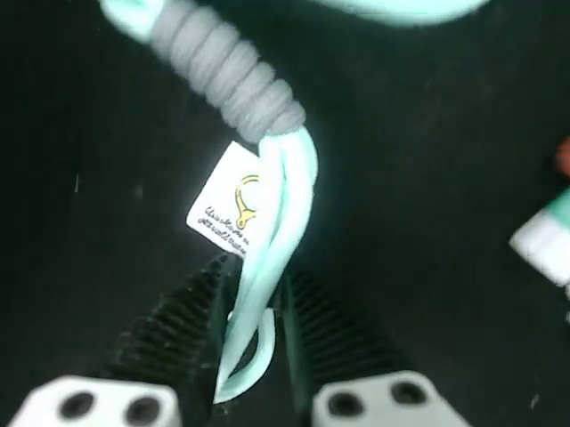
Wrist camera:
Please tell me the depth of the spot at pixel (388, 364) as seen from the camera. I need it in cm. Return JSON.
Answer: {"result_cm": 8.6}
The white tag seen at (223, 209) — depth, in cm? Return JSON.
Answer: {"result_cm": 13.5}
depth from camera for the spot at pixel (544, 96)
I need it in cm. Return JSON.
Answer: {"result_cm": 11.7}
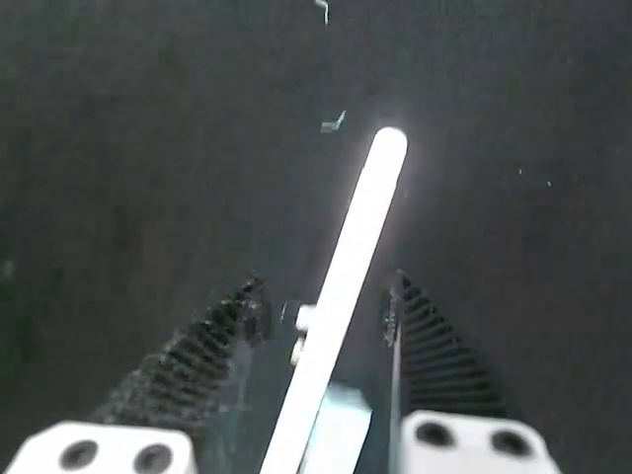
Please tell me the depth of the spot at pixel (26, 303) as seen from the camera. I need it in cm. Return JSON.
Answer: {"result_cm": 15.3}
The pen seen at (365, 217) — depth, in cm? Return JSON.
Answer: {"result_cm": 14.8}
depth from camera for the spot at pixel (461, 196)
I need it in cm. Return JSON.
Answer: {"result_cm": 15.5}
